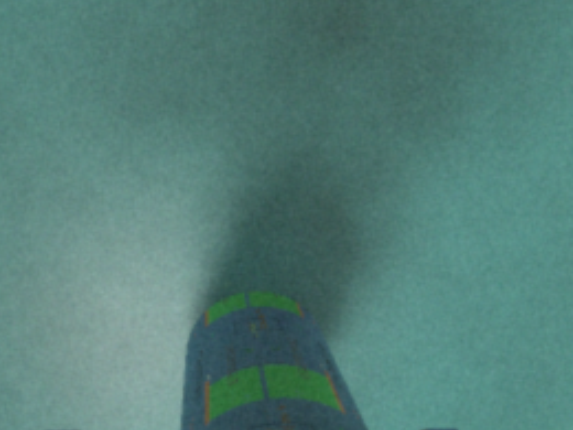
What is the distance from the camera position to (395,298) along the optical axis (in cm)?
24.7

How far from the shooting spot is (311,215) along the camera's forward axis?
0.761 feet

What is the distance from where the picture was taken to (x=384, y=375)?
25.6cm

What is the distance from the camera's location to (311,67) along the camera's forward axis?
0.218 m

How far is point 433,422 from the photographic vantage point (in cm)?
26.7

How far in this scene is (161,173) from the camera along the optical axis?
0.713ft

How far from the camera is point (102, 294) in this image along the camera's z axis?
0.737ft

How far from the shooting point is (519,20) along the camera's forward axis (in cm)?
22.8
